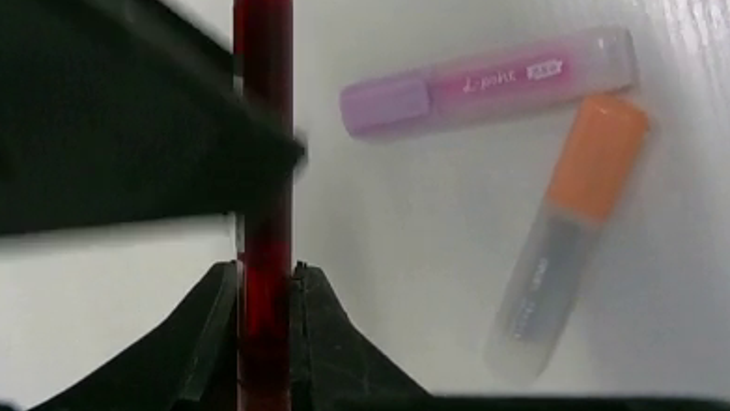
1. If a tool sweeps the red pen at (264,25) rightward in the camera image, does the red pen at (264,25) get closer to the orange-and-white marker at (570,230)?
yes
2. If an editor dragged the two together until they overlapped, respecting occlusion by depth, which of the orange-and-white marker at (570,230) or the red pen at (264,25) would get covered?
the orange-and-white marker
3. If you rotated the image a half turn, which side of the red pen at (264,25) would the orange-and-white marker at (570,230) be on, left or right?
left
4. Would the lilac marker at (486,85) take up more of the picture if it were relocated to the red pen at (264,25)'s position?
yes
